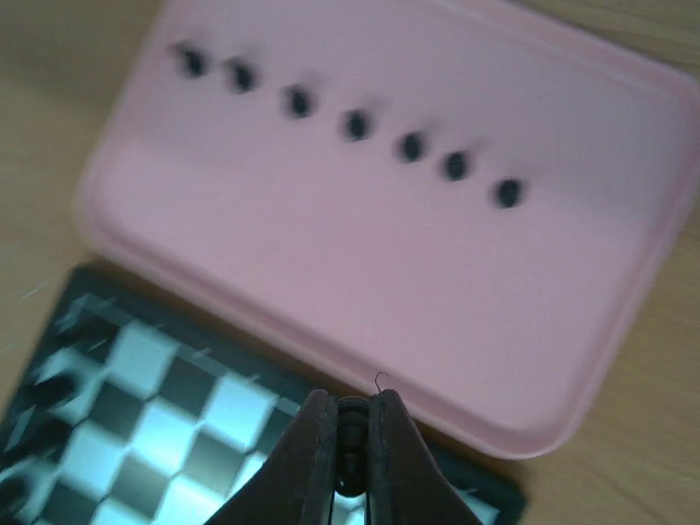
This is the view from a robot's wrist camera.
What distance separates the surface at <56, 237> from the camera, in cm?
26.6 cm, roughly.
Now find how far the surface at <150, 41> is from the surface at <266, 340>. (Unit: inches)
That's roughly 7.8 in.
